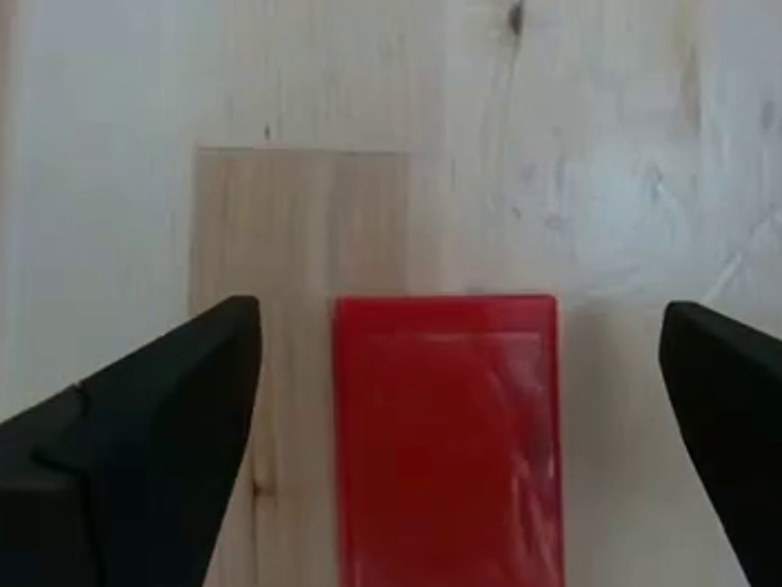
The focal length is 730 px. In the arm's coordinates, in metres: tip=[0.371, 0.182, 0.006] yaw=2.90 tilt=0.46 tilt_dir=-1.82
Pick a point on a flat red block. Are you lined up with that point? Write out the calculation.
Flat red block: at (443, 443)
Spot straight below the gripper: (464, 328)
Offset right in the picture ≈ -0.004 m
Offset up in the picture ≈ -0.017 m
Picture right, in the arm's axes = (cos(yaw), sin(yaw)) = (cos(2.90), sin(2.90)) = (-0.971, 0.239)
Picture up, in the arm's axes = (-sin(yaw), cos(yaw)) = (-0.239, -0.971)
Move = offset right · picture right + offset up · picture up = -0.004 · (-0.971, 0.239) + (-0.017) · (-0.239, -0.971) = (0.008, 0.016) m
Target = tip + move = (0.371, 0.182) + (0.008, 0.016) = (0.379, 0.198) m
Length of the move = √(0.008² + 0.016²) = 0.018 m
Lined up (within 0.02 m)? 0.018 < 0.02, so yes
